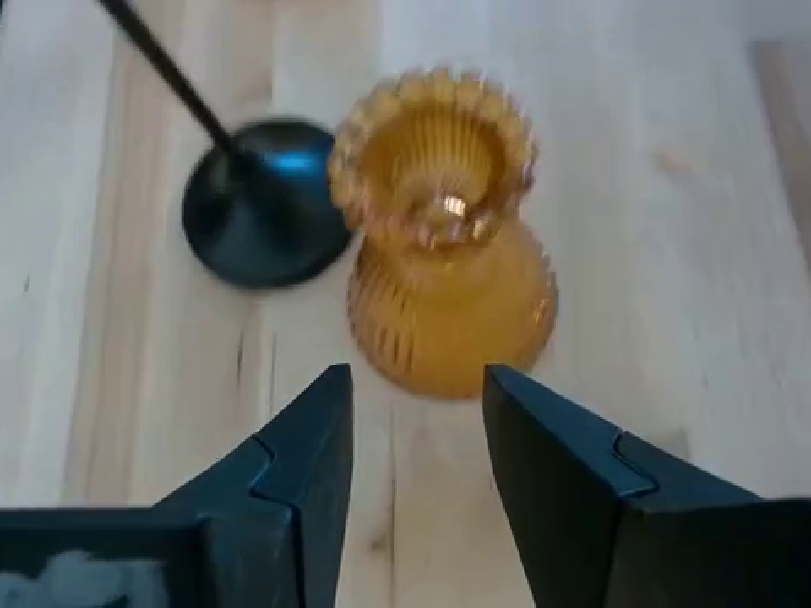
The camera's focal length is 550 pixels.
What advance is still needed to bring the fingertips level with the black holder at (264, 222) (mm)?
92 mm along the approach axis.
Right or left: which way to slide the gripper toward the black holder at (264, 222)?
I'm going with left.
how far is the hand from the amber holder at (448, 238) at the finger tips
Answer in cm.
Around 3.1 cm, I'd say.
